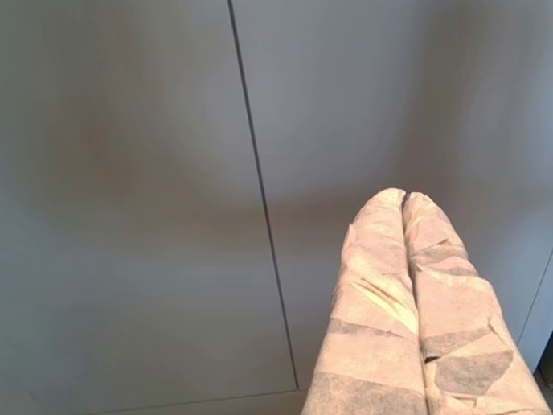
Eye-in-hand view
What distance separates the cabinet doors at <82, 143> from the camera?
Options: 66.6 cm | 110.8 cm
=> 66.6 cm
depth of the spot at pixel <125, 55>
Options: 13.7 cm | 59.1 cm | 36.3 cm | 22.3 cm
=> 59.1 cm
Relative to the camera, is the spot at pixel <249, 375> farther off than the spot at pixel <124, 35>?
Options: No | Yes
=> Yes
How far back from the lens is the spot at pixel <176, 359>?
Options: 352.4 cm | 188.6 cm | 100.9 cm | 54.0 cm
=> 100.9 cm
Check whether the spot at pixel <449, 58> lies at a greater depth than the spot at pixel <100, 252>.
Options: Yes | No
=> No
Please determine how far apart the spot at pixel <125, 55> and the cabinet doors at <82, 143> are.
Options: 13.3 cm | 27.0 cm | 54.8 cm | 6.6 cm
=> 13.3 cm
